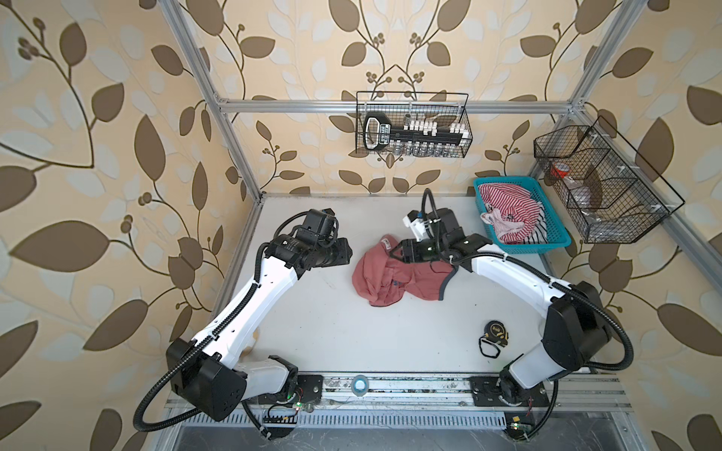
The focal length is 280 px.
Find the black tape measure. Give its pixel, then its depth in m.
(487, 339), 0.835 m
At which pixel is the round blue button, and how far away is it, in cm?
(360, 385), 77.1 cm
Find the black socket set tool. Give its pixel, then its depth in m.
(413, 138), 0.855 m
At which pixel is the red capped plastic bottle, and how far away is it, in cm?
(587, 198), 80.3 cm
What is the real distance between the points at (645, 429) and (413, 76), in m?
1.149
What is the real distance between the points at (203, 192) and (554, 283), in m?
0.997
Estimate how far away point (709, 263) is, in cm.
54.1
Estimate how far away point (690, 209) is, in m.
0.610
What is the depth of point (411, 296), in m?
0.929
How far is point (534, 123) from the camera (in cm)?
99.3
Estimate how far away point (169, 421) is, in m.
0.416
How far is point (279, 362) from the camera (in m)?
0.664
